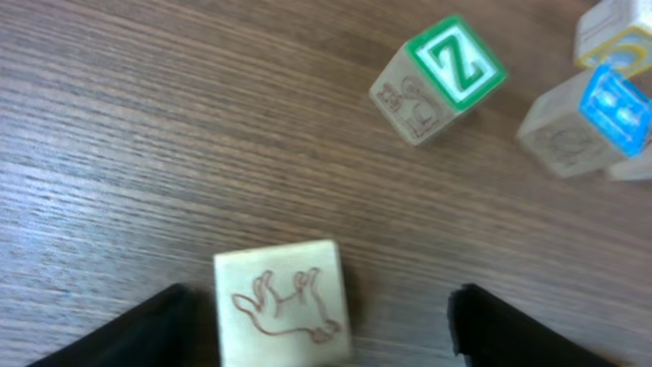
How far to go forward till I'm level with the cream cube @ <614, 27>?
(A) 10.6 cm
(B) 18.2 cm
A
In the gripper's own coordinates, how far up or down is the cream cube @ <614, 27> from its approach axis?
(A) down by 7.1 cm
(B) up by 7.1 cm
B
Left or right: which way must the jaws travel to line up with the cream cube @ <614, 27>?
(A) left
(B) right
B
